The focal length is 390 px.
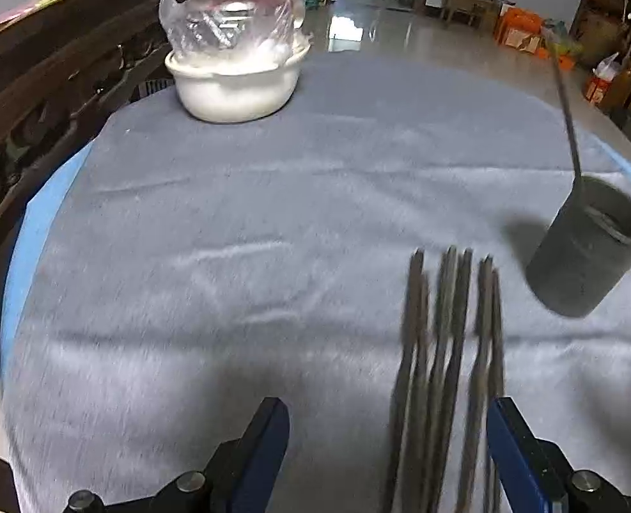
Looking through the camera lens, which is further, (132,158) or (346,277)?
(132,158)

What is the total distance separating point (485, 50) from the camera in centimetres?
291.4

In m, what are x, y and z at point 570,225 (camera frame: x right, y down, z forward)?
(0.181, -0.027, 0.240)

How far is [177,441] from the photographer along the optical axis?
21.1cm

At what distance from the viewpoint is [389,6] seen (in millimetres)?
3725

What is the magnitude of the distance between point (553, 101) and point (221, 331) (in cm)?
290.9

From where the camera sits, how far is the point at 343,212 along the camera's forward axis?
35.5cm

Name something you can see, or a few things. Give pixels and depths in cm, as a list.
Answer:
- dark cylindrical holder (587, 249): 23.3 cm
- grey cloth (233, 249): 31.9 cm
- white bowl (236, 83): 41.3 cm

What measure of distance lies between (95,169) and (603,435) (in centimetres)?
55.3

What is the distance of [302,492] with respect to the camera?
7.63 inches

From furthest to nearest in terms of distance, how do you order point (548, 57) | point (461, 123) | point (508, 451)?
point (548, 57), point (461, 123), point (508, 451)

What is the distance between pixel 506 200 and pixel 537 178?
0.285 feet

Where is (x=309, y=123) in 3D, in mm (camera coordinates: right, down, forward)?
(-11, -163, 467)

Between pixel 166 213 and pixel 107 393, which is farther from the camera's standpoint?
pixel 166 213

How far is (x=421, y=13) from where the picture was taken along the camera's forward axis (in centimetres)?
367.4

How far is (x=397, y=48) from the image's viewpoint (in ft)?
8.55

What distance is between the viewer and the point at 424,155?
432 millimetres

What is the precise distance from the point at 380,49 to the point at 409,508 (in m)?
2.91
